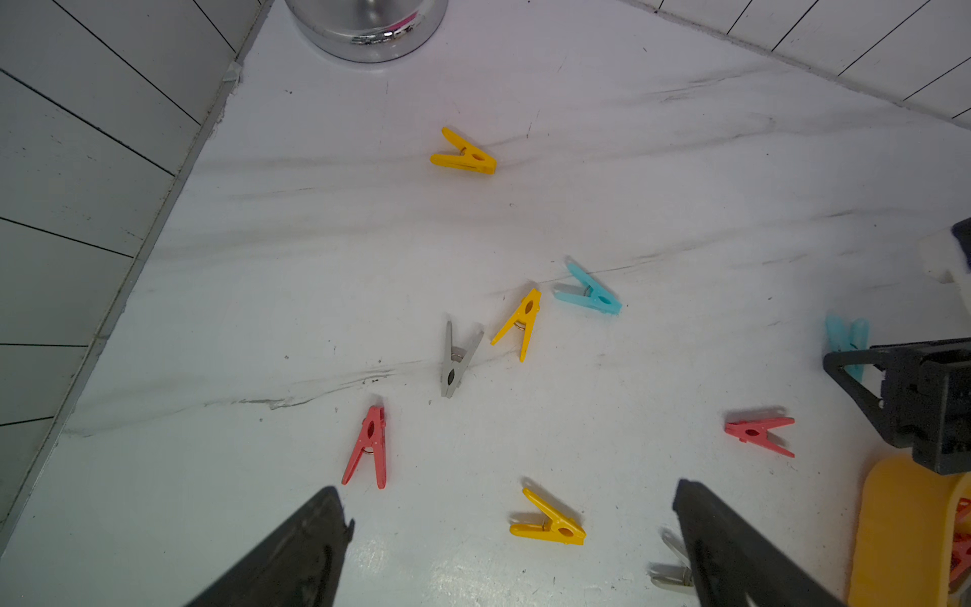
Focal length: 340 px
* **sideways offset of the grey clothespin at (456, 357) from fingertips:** 3 cm left
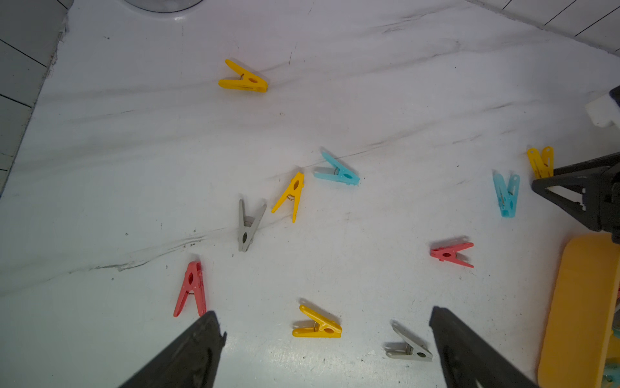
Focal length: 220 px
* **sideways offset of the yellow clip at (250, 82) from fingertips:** 8 cm left
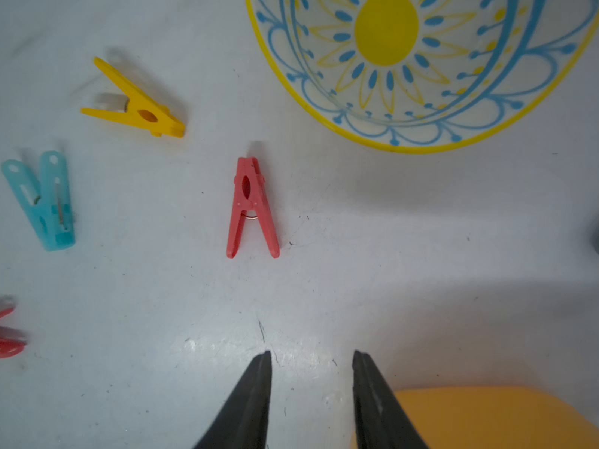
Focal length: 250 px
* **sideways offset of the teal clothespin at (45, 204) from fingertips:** 17 cm left
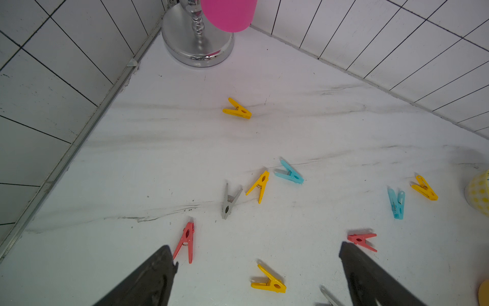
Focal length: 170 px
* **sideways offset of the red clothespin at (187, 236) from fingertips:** 10 cm left
